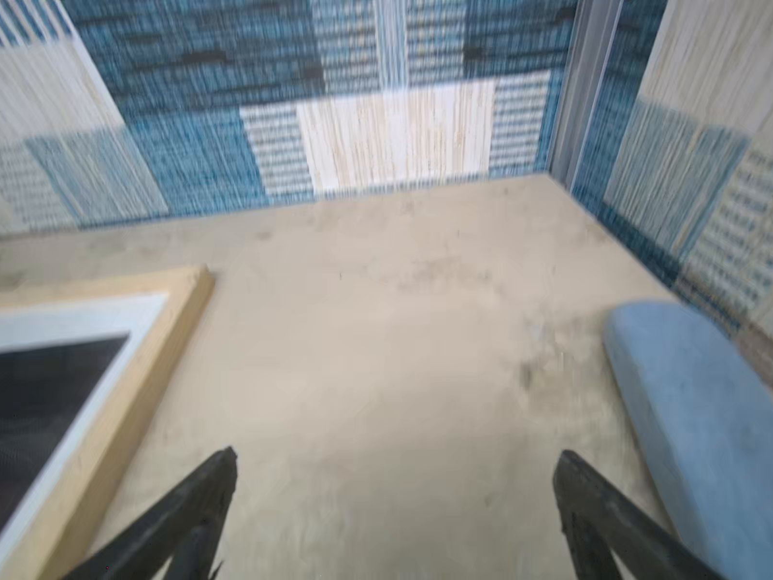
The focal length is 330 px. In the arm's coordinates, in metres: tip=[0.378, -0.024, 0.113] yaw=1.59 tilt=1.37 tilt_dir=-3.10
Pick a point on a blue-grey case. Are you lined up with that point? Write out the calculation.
Blue-grey case: pixel (719, 431)
Where the gripper would land if it went straight down: (410, 571)
Error right in the picture ≈ 0.151 m
Error up in the picture ≈ 0.037 m
Picture right, in the arm's axes = (cos(yaw), sin(yaw)) = (cos(1.59), sin(1.59)) = (-0.019, 1.000)
Picture up, in the arm's axes = (-sin(yaw), cos(yaw)) = (-1.000, -0.019)
Move = error right * picture right + error up * picture up = 0.151 * (-0.019, 1.000) + 0.037 * (-1.000, -0.019) = (-0.040, 0.150) m
Target = tip + move = (0.378, -0.024) + (-0.040, 0.150) = (0.338, 0.126) m
Distance to move = sqrt((-0.040)^2 + 0.150^2) = 0.155 m
Lined up (within 0.02 m)? 0.155 >= 0.02, so no
